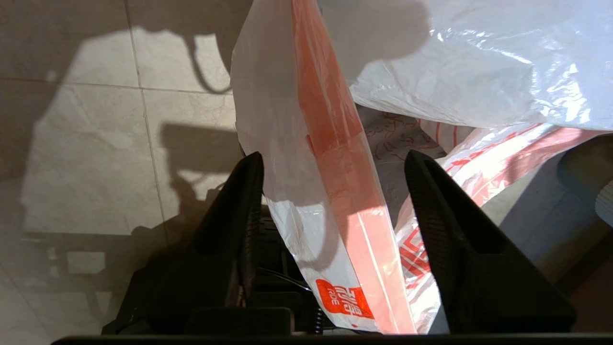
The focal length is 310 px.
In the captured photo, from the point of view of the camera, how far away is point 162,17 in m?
0.39

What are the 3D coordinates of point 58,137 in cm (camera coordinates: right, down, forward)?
(-37.4, -6.0, 46.4)

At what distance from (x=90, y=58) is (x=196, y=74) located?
135mm

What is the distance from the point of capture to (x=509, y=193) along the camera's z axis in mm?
740

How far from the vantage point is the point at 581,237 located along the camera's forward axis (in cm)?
87.5

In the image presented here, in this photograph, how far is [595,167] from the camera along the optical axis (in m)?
0.59

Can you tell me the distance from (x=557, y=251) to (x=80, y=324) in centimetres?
129.8

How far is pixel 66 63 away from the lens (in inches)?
16.06

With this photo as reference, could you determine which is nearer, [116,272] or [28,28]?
[28,28]

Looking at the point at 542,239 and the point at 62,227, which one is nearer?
the point at 62,227

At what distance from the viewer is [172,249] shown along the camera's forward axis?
0.64m

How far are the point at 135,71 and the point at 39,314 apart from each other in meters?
0.64

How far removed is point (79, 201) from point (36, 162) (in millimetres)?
87

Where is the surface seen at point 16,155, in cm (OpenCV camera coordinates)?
(-44.4, -3.3, 47.2)

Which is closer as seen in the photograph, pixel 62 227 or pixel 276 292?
pixel 276 292

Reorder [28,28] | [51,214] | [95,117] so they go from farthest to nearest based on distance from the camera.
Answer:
[51,214] → [95,117] → [28,28]

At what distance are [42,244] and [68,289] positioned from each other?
0.461 ft

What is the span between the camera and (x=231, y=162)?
1.746 feet

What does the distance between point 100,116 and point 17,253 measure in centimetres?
35.9

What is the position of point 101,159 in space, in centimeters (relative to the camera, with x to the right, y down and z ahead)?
(-33.0, -2.8, 49.5)

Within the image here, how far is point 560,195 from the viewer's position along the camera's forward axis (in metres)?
0.78

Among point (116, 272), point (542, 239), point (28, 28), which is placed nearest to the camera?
point (28, 28)

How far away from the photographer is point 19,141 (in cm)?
46.1
